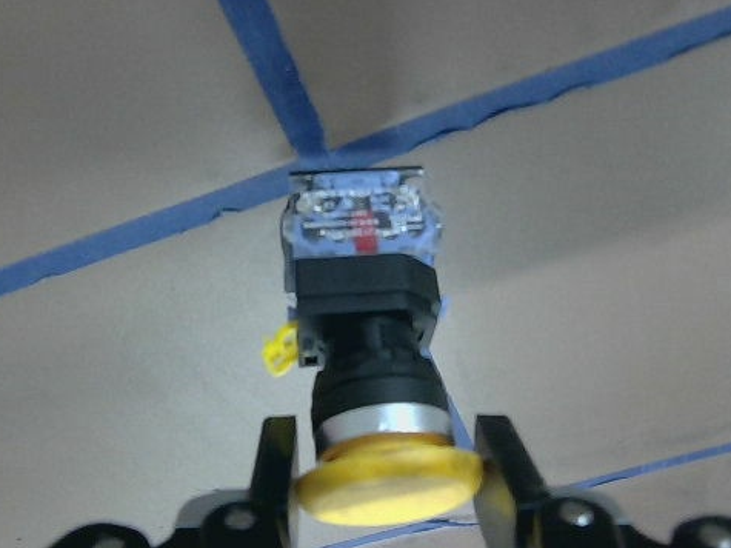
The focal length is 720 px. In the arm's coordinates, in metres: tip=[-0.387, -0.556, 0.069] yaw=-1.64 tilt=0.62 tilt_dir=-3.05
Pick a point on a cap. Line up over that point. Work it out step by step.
Cap: pixel (387, 484)
Where the gripper would land: (387, 450)
Gap right in the picture ≈ -0.004 m
Gap up in the picture ≈ 0.024 m, ignoring height (the point only appears below the landing spot because of the viewpoint)
Picture right, in the arm's axes = (cos(yaw), sin(yaw)) = (cos(-1.64), sin(-1.64)) = (-0.069, -0.998)
Picture up, in the arm's axes = (-sin(yaw), cos(yaw)) = (0.998, -0.069)
Move = gap right × picture right + gap up × picture up = -0.004 × (-0.069, -0.998) + 0.024 × (0.998, -0.069) = (0.024, 0.002) m
New position = tip + move = (-0.387, -0.556) + (0.024, 0.002) = (-0.363, -0.554) m
Distance to move = √(0.024² + 0.002²) = 0.024 m
Lined up already (within 0.02 m)? 0.024 ≥ 0.02, so no
